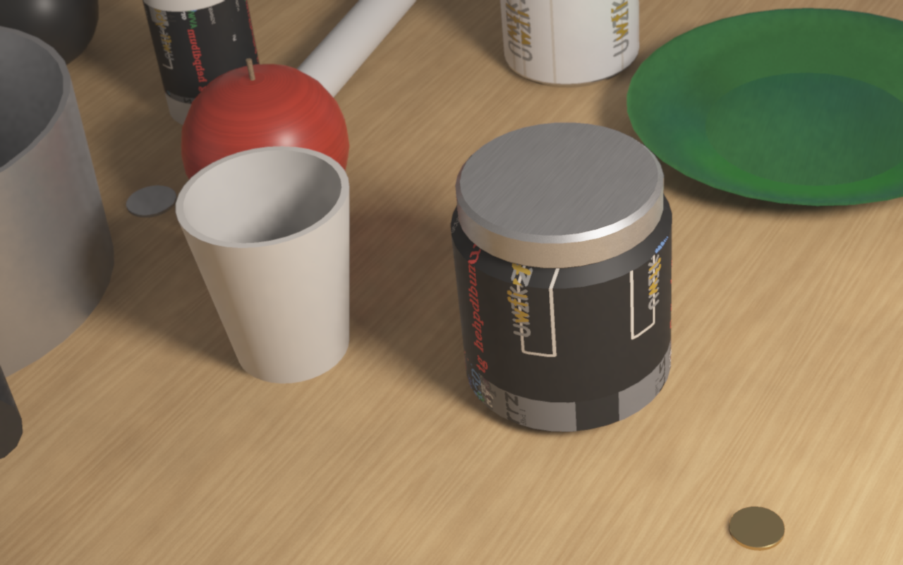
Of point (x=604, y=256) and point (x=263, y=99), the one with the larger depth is point (x=263, y=99).
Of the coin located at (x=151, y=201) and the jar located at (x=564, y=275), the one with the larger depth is the coin.
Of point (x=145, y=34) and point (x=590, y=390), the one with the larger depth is point (x=145, y=34).
